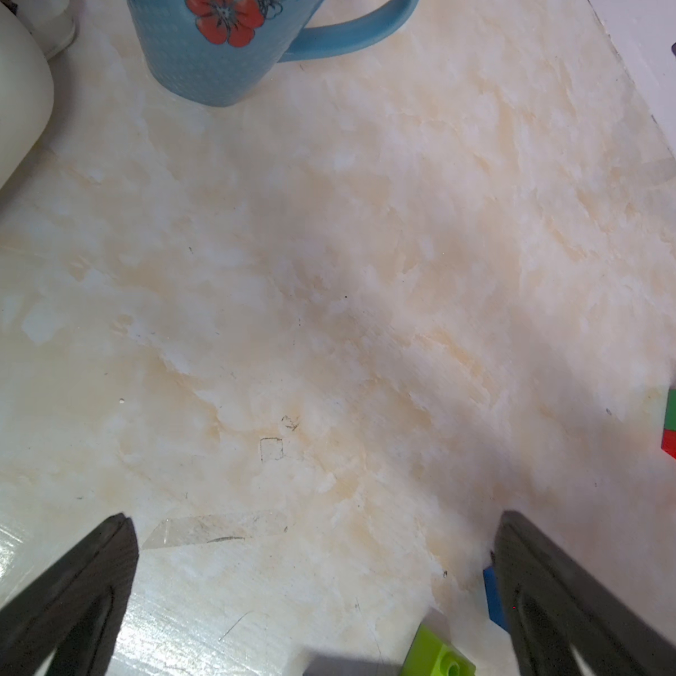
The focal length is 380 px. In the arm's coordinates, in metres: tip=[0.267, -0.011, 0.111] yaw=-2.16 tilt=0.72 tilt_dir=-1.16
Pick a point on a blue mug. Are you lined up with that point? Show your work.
Blue mug: at (212, 45)
Where the gripper would land if it went straight down: (222, 458)
Error right in the picture ≈ -0.020 m
Error up in the picture ≈ 0.151 m
Picture right, in the arm's axes = (cos(yaw), sin(yaw)) = (cos(-2.16), sin(-2.16)) = (-0.556, -0.831)
Picture up, in the arm's axes = (-sin(yaw), cos(yaw)) = (0.831, -0.556)
Move = error right × picture right + error up × picture up = -0.020 × (-0.556, -0.831) + 0.151 × (0.831, -0.556) = (0.137, -0.067) m
Target = tip + move = (0.267, -0.011) + (0.137, -0.067) = (0.404, -0.078) m
Distance to move = √(0.137² + (-0.067)²) = 0.153 m
Lined up (within 0.02 m)? 0.153 ≥ 0.02, so no
